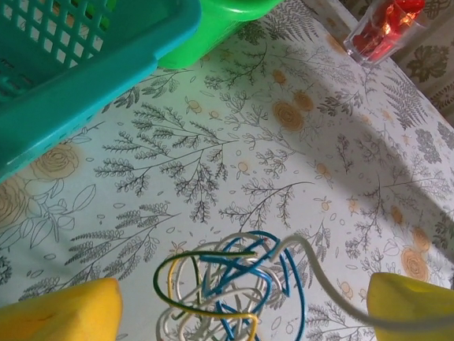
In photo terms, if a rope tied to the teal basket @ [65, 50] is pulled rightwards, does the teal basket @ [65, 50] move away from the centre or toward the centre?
toward the centre

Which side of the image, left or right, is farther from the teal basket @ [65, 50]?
right

